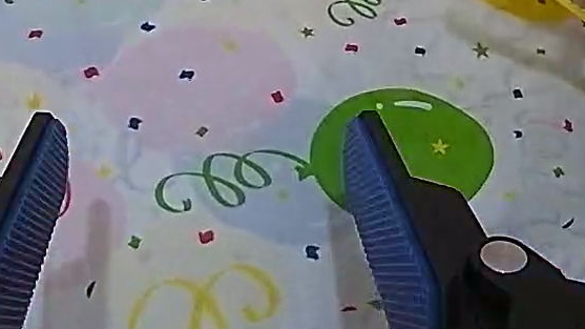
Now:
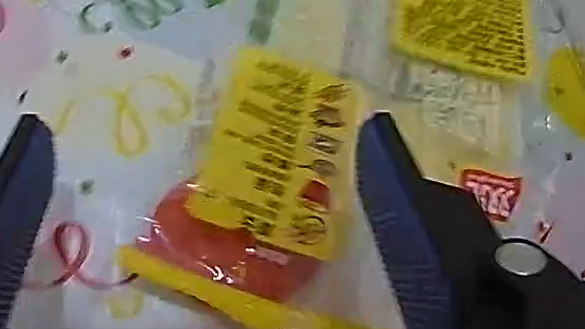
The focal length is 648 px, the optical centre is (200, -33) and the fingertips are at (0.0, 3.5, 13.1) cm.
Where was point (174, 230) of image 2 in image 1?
out of view
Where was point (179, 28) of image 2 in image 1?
[266, 207]
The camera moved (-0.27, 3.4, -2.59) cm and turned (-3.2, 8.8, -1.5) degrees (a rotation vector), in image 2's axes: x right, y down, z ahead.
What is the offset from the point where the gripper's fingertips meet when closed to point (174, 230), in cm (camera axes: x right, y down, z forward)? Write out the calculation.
Same point in image 1: out of view, so can't triangulate
Depth by eye ≈ 14.6 cm
Right of the camera ≈ -0.6 cm
Down from the camera ≈ 6.3 cm
From the fingertips = (right, down, depth) - fingertips = (-0.6, 6.3, 14.6) - (0.0, 3.5, 13.1) = (-0.6, 2.8, 1.5) cm
Is that point where the fingertips would close? no
